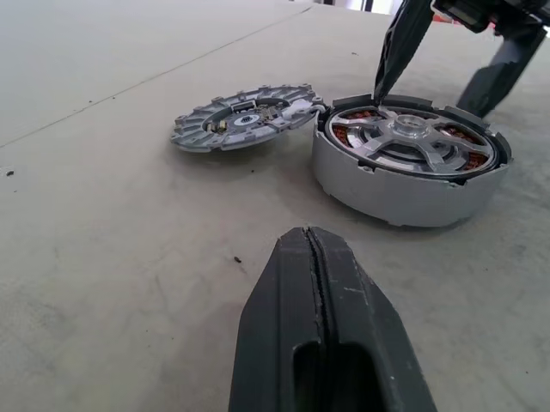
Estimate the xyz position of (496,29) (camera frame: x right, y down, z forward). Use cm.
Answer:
(12.9, -10.5, 19.2)

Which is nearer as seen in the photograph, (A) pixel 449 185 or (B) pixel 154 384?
(B) pixel 154 384

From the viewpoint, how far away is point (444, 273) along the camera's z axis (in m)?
0.141

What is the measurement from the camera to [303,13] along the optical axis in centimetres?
51.3

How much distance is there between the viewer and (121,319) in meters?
0.119

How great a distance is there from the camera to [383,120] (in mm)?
183

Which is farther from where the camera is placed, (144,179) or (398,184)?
(144,179)

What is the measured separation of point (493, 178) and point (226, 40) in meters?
0.327

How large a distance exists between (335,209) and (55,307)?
0.420 ft

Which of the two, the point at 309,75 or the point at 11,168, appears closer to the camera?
the point at 11,168

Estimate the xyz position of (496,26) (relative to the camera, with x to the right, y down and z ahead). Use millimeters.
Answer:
(128, -106, 190)

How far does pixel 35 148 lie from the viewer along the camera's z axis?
0.660 ft

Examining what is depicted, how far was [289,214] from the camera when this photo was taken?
166 mm

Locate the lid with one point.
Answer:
(241,119)

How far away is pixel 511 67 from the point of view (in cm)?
19.0

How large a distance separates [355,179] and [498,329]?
8.1 centimetres

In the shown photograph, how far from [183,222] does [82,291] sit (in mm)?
50

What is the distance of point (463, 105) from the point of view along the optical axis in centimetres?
21.4
